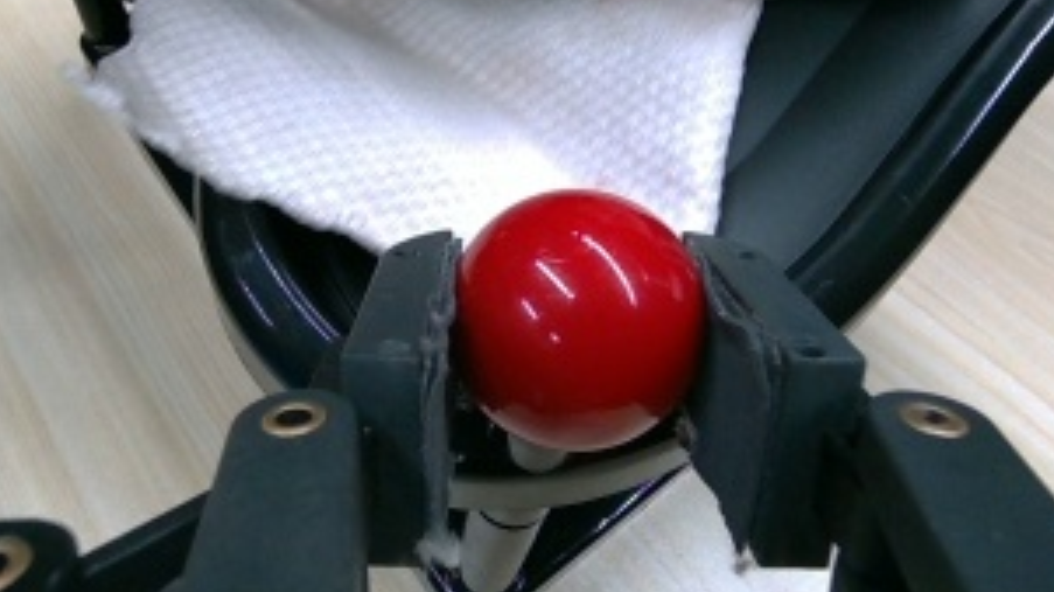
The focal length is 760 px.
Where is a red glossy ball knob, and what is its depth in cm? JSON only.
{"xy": [579, 281], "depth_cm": 7.8}
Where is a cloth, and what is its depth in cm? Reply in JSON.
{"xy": [383, 78], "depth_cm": 15.9}
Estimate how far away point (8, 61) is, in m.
0.30
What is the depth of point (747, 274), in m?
0.09
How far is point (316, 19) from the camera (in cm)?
16.5
